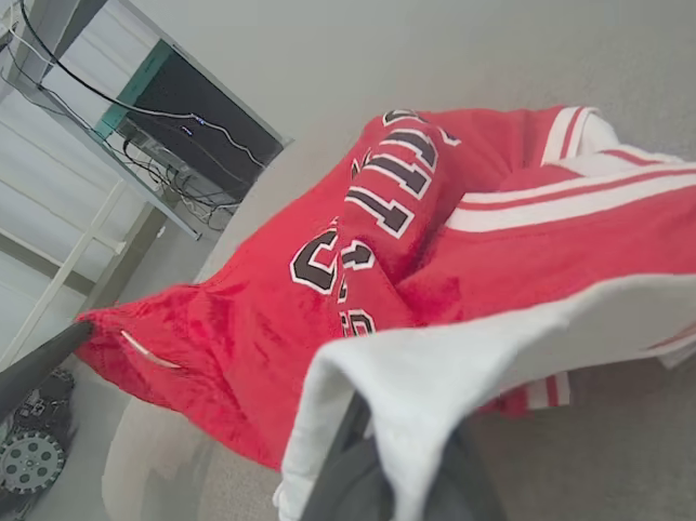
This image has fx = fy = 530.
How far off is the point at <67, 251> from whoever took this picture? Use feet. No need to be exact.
I'd say 8 feet.

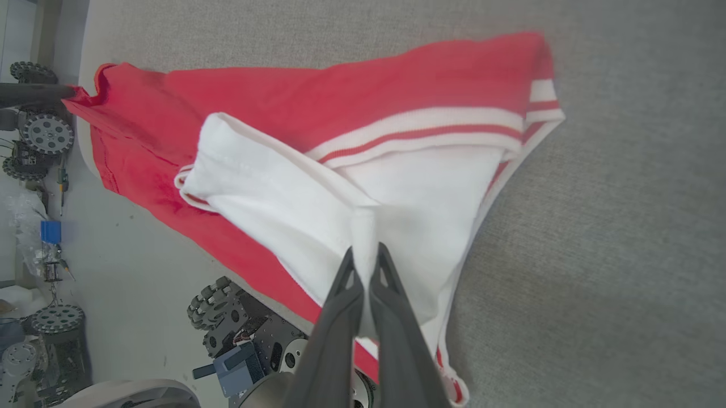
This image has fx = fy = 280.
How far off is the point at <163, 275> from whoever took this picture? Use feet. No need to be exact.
I'd say 3 feet.

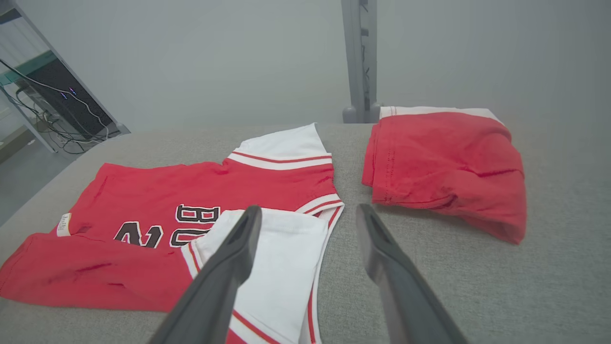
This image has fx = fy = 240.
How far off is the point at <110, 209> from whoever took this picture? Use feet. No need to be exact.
I'd say 1 foot.

